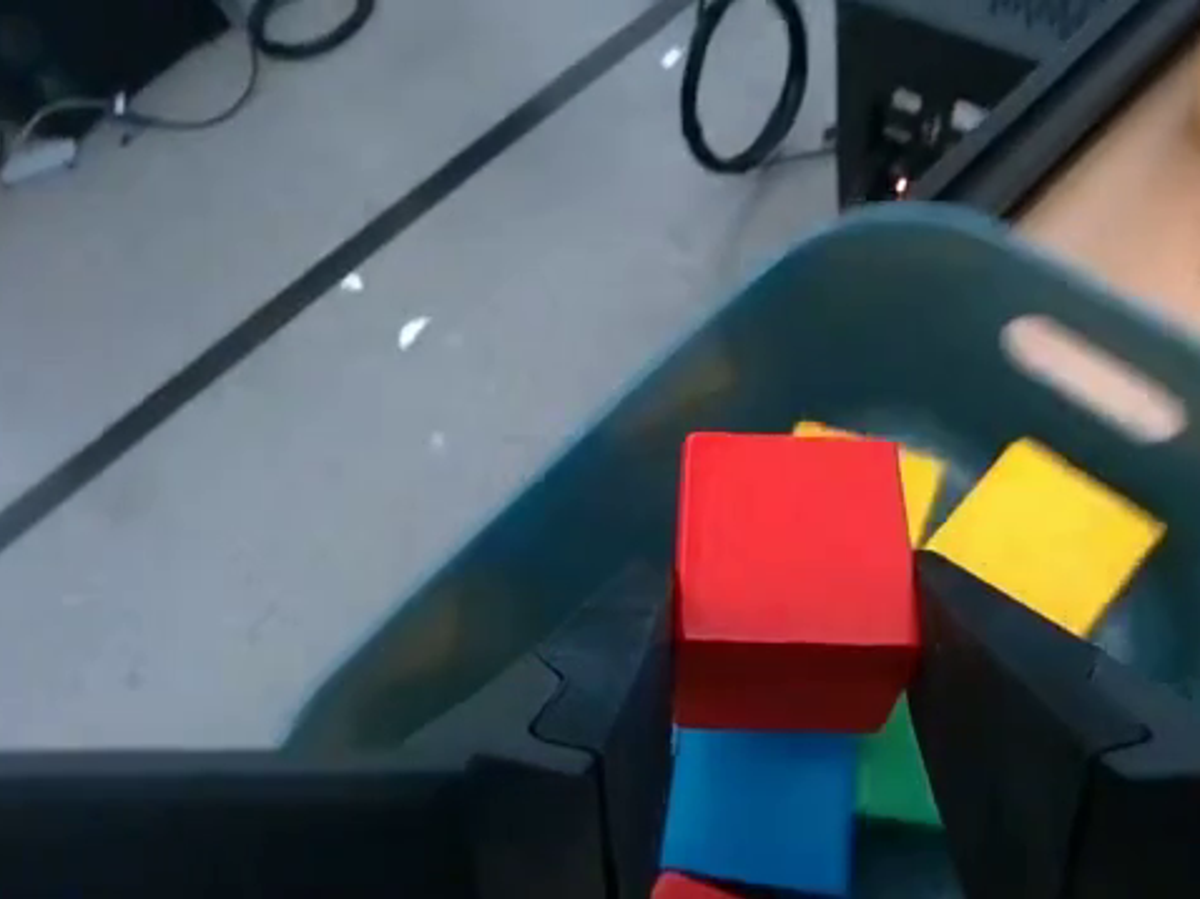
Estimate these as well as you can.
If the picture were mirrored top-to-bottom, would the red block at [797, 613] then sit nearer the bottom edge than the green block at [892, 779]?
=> Yes.
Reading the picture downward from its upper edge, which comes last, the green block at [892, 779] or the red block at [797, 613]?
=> The green block.
